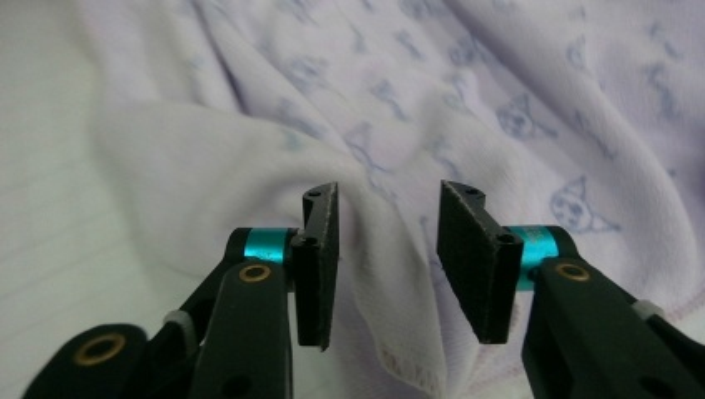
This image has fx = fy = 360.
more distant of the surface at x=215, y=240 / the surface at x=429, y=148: The surface at x=429, y=148
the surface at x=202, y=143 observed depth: 180 millimetres
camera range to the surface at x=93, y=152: 188 millimetres
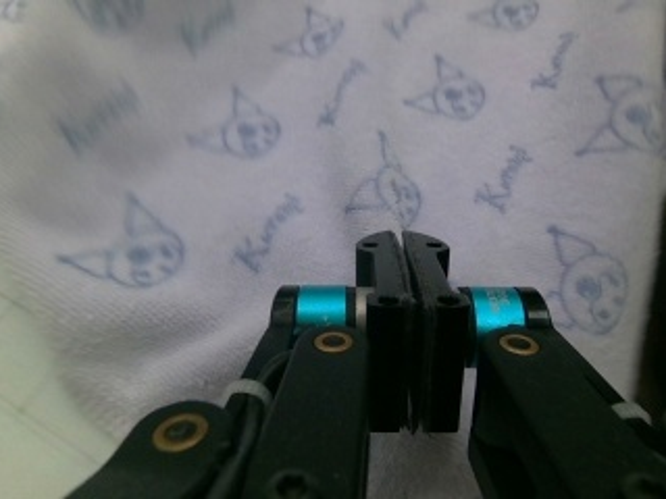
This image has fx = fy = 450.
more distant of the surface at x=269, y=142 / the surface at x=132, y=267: The surface at x=269, y=142
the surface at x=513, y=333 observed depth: 74 millimetres
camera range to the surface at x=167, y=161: 151 millimetres
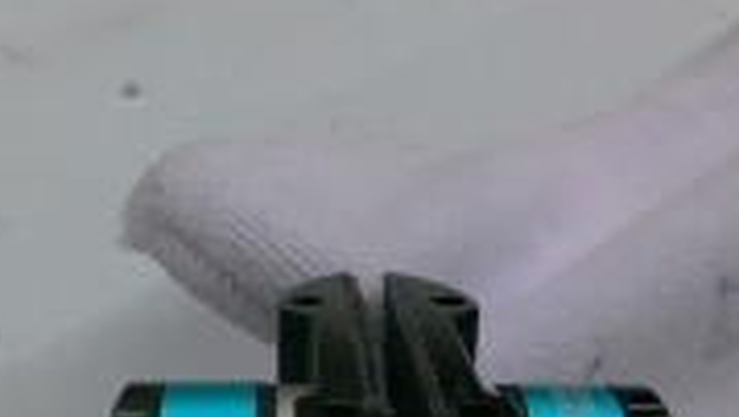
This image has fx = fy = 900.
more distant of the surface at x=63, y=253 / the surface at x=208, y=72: The surface at x=208, y=72
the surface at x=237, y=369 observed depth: 195 millimetres
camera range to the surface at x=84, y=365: 189 millimetres
